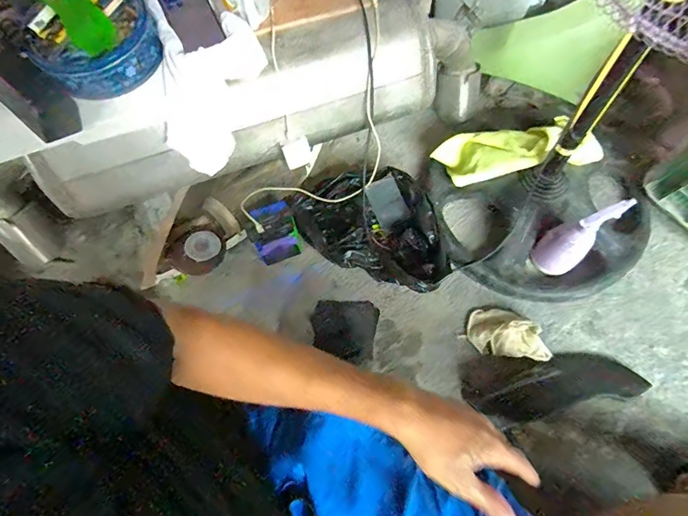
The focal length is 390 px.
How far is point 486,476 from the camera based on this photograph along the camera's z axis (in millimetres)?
399

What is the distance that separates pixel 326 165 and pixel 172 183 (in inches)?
14.80

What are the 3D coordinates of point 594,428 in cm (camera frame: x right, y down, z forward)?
(45.4, 30.9, 71.2)

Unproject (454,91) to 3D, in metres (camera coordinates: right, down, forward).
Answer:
(0.260, -0.392, 0.924)

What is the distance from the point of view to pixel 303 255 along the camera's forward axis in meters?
0.87

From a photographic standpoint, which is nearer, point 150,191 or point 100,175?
point 100,175

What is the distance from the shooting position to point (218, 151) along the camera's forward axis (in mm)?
707

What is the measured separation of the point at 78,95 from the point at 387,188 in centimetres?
56.6

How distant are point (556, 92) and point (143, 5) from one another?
2.945 feet

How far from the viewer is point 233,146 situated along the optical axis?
27.97 inches

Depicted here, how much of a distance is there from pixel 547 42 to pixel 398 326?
0.72m

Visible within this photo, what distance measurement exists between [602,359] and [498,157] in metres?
0.45

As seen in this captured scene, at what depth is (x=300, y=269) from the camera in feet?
2.81

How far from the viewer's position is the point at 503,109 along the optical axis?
97.0cm

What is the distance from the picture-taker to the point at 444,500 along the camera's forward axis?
0.37m

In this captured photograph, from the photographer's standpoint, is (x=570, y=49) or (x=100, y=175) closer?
(x=100, y=175)

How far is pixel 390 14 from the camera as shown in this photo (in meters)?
0.71

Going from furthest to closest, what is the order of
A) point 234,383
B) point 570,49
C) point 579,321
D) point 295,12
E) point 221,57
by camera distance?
point 570,49 → point 579,321 → point 295,12 → point 221,57 → point 234,383

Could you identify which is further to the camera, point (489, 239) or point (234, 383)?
point (489, 239)

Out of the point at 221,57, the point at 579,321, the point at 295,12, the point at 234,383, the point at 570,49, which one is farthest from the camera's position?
the point at 570,49

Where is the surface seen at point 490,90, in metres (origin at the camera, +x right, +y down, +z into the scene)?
(0.375, -0.428, 1.005)

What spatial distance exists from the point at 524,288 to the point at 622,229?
0.764 ft

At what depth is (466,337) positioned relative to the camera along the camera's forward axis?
78.3cm
